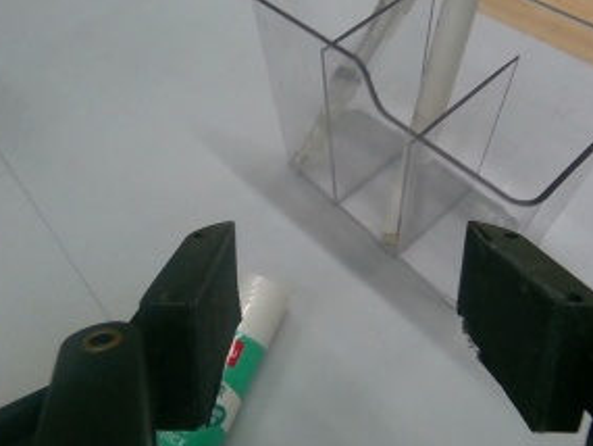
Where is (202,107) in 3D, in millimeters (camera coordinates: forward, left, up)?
(287, 58, 72)

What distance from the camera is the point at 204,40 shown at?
0.323 metres

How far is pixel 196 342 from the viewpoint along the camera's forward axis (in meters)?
0.072

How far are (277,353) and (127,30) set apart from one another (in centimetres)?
27.2

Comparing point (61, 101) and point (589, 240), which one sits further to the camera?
point (61, 101)

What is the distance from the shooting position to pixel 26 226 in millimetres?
253

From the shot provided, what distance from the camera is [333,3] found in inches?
7.66

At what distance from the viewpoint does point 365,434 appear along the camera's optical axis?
176mm

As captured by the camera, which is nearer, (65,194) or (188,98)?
(65,194)

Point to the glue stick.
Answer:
(227, 382)

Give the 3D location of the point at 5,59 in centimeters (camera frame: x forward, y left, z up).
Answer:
(33.6, 21.3, 11.9)

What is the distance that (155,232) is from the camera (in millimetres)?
240

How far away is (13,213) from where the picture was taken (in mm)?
259

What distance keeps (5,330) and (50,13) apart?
263 millimetres

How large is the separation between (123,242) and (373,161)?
141mm

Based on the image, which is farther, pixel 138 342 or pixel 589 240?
pixel 589 240

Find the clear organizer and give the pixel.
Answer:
(535, 138)

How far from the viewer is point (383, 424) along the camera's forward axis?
0.177 m

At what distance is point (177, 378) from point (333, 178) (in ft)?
0.509
